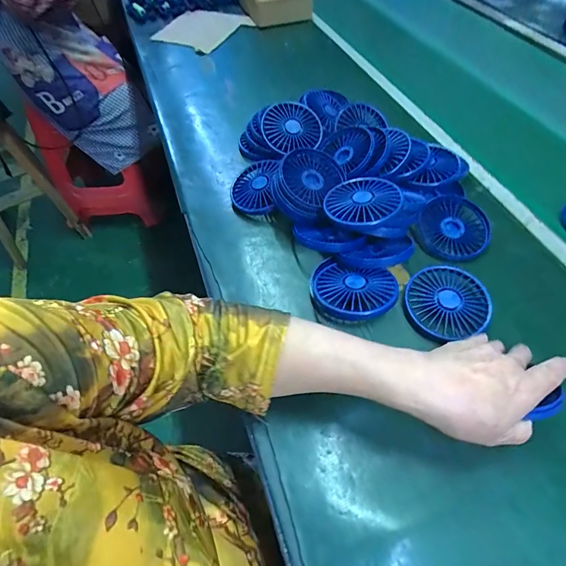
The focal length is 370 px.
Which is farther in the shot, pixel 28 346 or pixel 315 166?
pixel 315 166

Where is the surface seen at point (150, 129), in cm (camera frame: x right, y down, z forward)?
(-40.9, -47.3, 114.1)

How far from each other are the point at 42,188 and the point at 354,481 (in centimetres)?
113.8

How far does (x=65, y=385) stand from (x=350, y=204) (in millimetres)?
324

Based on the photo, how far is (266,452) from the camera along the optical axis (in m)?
0.324

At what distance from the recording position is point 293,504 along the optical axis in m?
0.302

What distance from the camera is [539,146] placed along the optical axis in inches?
47.20

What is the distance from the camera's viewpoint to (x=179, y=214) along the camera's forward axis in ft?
4.209

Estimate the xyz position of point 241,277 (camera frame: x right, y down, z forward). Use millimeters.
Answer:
(-49, -6, 436)

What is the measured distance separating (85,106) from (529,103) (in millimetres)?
1286

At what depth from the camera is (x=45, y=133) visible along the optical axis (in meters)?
1.008

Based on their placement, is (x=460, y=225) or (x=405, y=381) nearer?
(x=405, y=381)

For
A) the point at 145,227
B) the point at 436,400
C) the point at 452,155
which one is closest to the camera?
the point at 436,400

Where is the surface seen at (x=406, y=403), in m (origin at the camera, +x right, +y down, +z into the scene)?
(0.089, 0.086, 0.265)

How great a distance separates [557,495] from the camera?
296 mm

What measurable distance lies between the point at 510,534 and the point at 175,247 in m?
1.351

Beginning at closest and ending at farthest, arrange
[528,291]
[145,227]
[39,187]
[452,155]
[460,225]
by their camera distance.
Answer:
[528,291], [460,225], [452,155], [39,187], [145,227]

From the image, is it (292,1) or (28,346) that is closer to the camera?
(28,346)

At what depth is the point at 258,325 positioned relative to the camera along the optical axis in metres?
0.309

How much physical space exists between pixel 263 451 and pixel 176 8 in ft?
3.667

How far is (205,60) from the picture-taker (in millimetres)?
720

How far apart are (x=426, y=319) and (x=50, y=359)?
33.4 cm

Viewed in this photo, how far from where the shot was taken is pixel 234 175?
537mm
